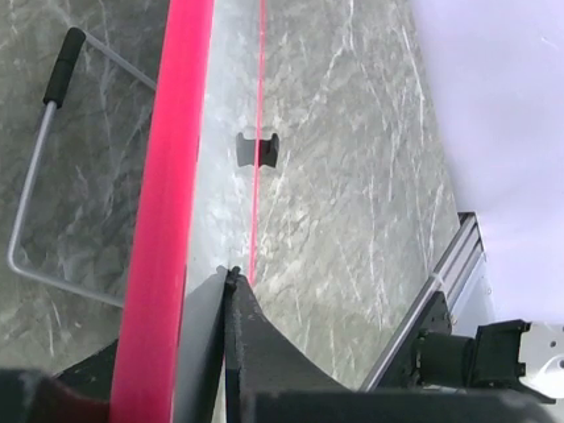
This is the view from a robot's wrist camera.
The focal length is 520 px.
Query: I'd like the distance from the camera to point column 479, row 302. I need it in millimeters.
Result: 845 mm.
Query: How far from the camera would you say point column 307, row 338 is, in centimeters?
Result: 47.7 cm.
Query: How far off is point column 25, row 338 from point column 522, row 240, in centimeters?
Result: 75.8 cm.
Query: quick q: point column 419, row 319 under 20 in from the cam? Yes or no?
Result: No.
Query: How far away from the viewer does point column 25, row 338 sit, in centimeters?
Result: 26.7 cm.
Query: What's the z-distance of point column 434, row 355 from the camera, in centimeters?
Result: 62.1 cm.
